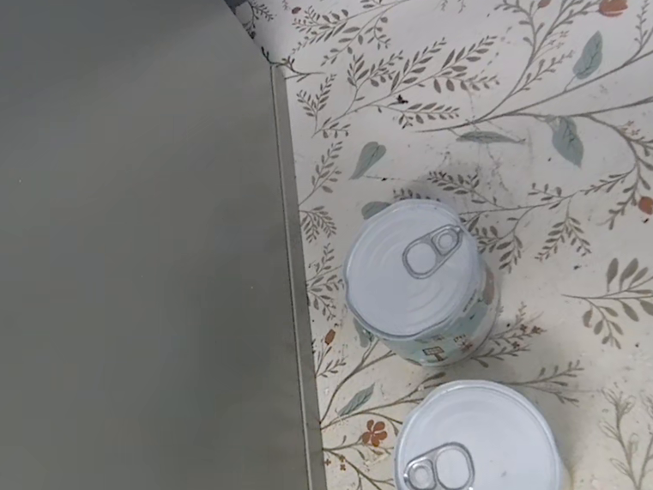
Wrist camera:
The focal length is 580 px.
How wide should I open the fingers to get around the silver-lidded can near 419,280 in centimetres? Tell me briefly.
Something like 7.1 cm.
